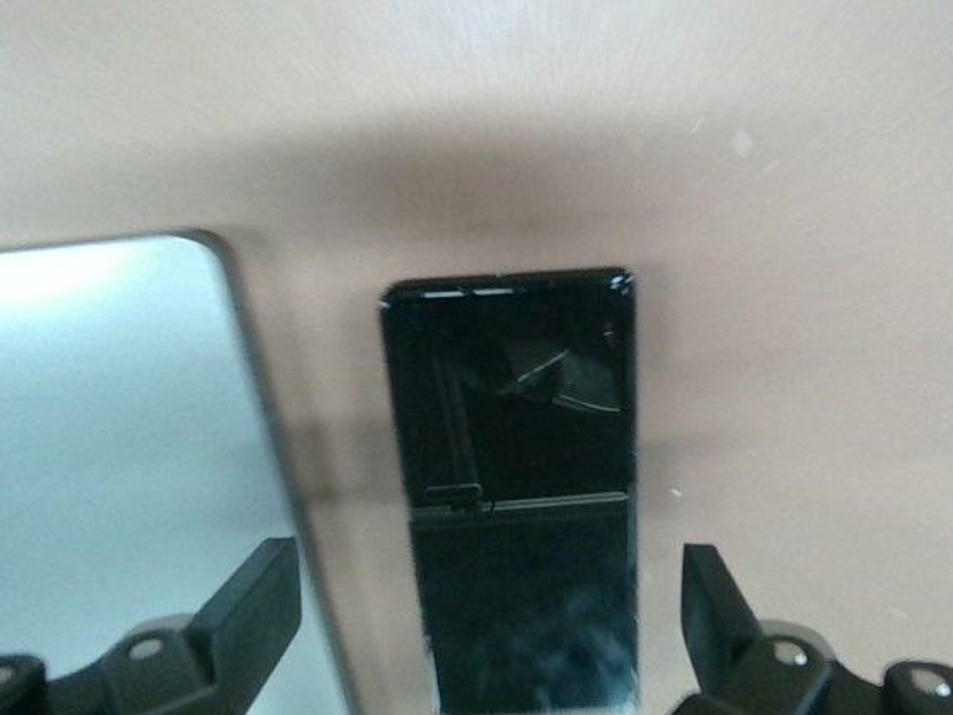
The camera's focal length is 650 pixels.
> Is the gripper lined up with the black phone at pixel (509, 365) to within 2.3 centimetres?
No.
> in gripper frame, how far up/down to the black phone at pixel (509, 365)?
Up by 4.6 centimetres.
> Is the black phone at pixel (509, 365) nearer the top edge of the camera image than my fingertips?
Yes.
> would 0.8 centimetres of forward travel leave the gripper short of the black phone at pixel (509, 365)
Yes.
